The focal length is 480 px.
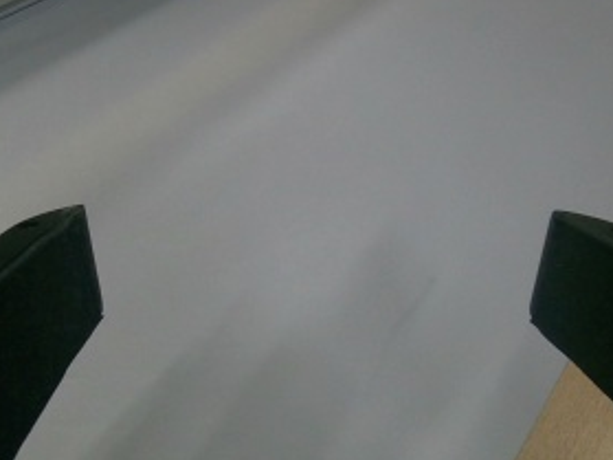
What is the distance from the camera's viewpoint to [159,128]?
0.178 meters

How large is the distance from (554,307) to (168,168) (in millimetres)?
128

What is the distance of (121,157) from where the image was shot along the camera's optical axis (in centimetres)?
16.9

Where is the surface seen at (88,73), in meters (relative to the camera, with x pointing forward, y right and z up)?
(0.191, -0.089, 0.064)

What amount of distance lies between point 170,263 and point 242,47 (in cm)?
10.9

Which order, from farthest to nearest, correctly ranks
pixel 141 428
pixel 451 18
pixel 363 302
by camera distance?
1. pixel 451 18
2. pixel 363 302
3. pixel 141 428

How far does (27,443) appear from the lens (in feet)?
0.382

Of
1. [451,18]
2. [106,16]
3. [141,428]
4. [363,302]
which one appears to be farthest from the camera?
[451,18]

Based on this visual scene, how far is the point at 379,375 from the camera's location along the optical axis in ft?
0.447

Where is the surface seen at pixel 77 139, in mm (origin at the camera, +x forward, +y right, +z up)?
(172, -84, 33)

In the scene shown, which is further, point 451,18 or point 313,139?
point 451,18

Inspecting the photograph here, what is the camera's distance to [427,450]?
12.7 centimetres

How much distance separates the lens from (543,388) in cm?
14.0

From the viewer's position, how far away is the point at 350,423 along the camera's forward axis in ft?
0.420

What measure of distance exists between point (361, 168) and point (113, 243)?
3.58 inches

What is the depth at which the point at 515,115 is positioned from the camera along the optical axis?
203mm

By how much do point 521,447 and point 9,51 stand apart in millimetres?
233

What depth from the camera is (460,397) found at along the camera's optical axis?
5.33 inches

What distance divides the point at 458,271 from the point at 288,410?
71 mm

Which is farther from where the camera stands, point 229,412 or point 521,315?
point 521,315

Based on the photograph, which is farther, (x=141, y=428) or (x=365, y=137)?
(x=365, y=137)

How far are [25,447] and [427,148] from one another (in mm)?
163

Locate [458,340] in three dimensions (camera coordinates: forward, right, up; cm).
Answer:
(14.5, 4.6, -3.3)
